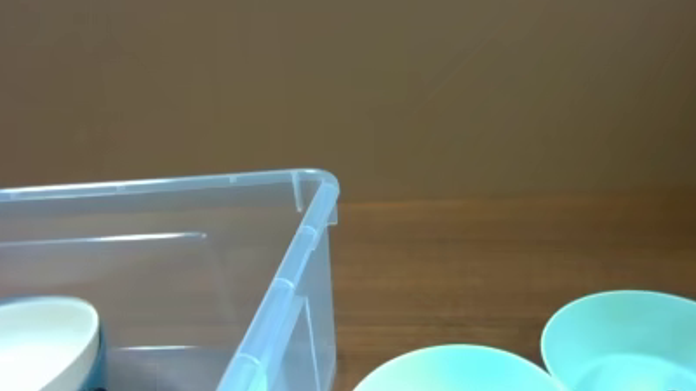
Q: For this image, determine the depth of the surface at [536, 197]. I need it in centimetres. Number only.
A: 60.1
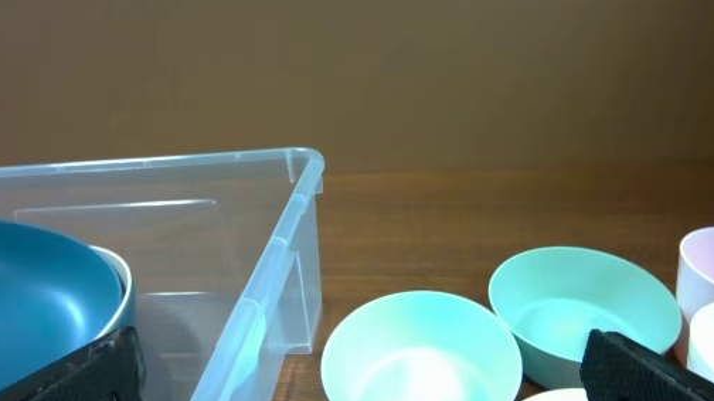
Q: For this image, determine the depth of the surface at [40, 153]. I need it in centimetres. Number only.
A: 69.0
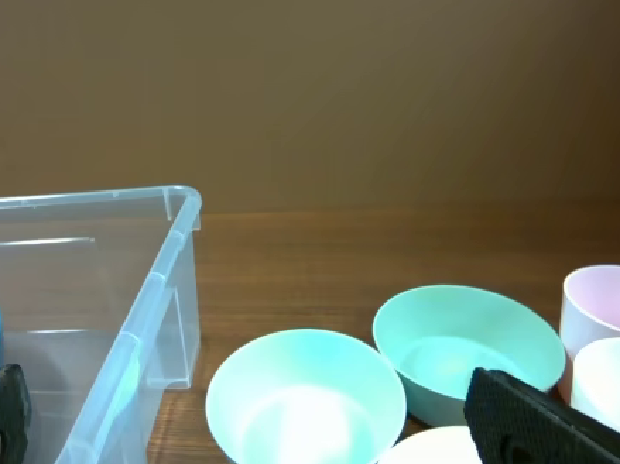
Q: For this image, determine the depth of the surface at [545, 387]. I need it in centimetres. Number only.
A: 28.6
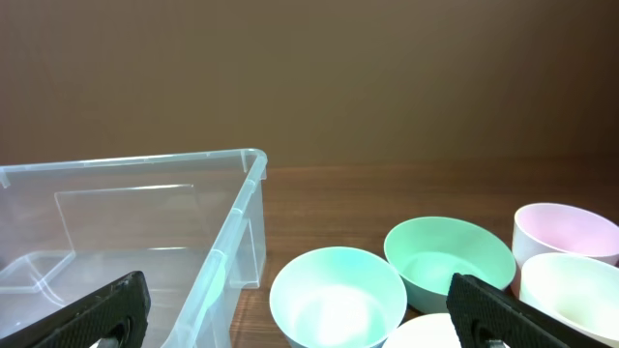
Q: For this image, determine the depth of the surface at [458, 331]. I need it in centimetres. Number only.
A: 9.1
